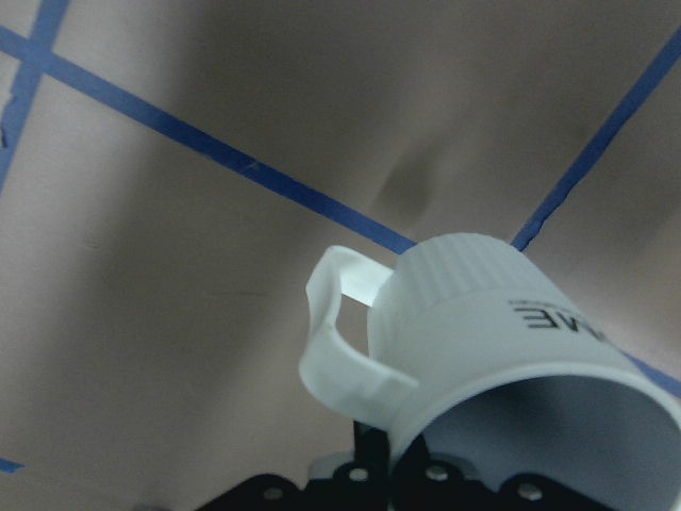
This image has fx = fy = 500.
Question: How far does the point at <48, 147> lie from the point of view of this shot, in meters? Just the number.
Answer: 0.227

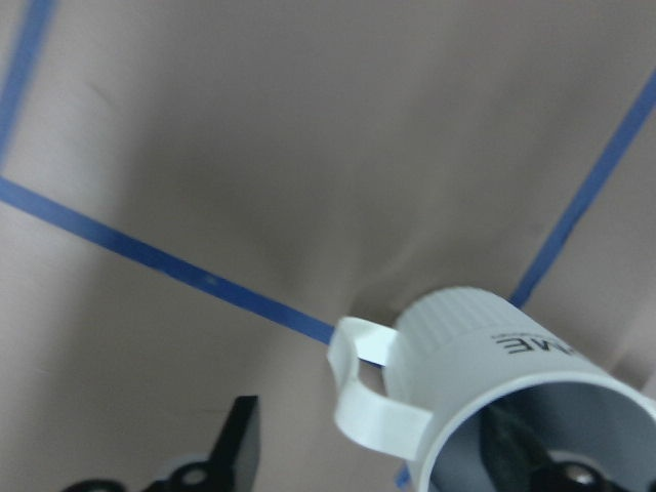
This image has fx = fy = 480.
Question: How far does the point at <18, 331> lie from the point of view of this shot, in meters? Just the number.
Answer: 0.226

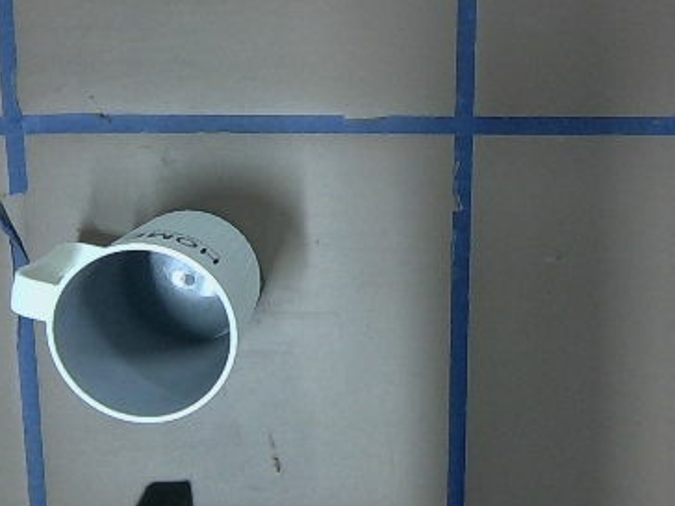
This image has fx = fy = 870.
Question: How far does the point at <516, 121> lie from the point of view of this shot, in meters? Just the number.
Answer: 0.452

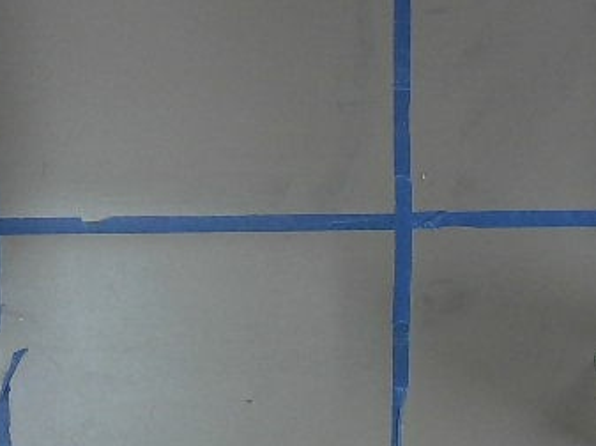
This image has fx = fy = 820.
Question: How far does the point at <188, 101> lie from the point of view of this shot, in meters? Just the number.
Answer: 0.482

